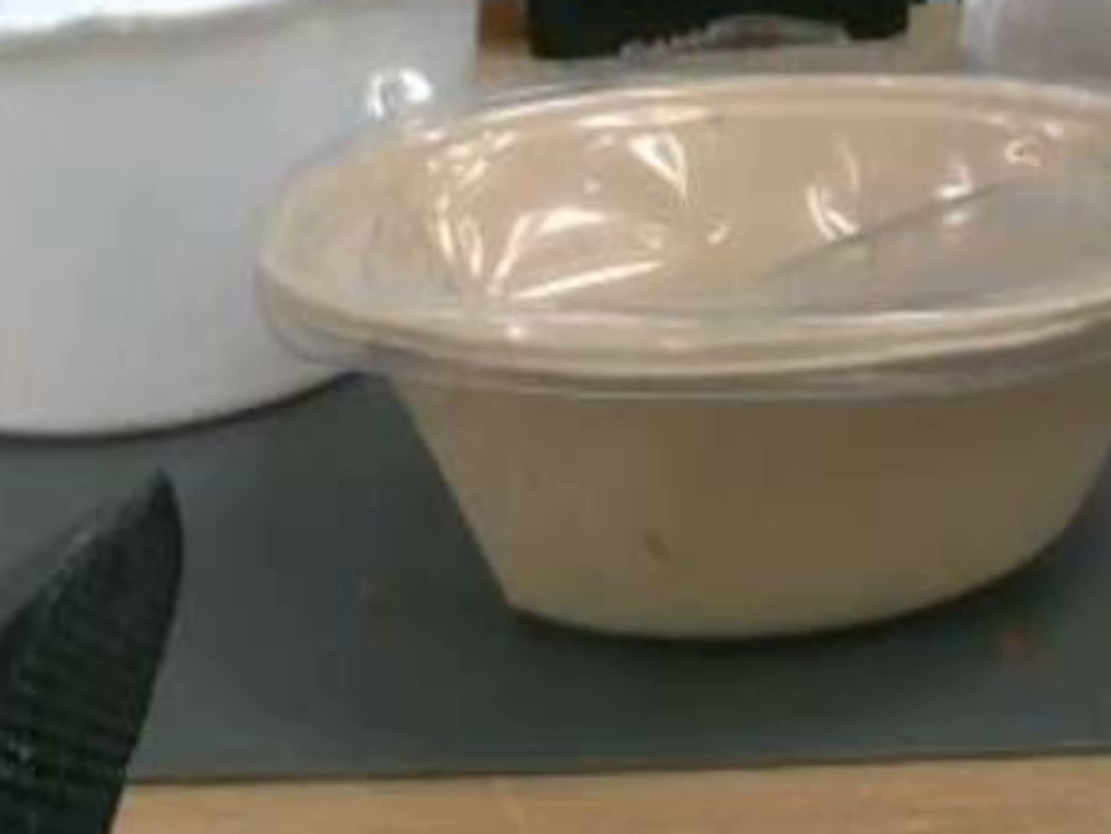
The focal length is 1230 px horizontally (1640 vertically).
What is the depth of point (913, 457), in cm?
21.2
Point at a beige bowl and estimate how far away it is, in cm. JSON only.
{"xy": [772, 449], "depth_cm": 20.6}
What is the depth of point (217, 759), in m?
0.227
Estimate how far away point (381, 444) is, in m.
0.325
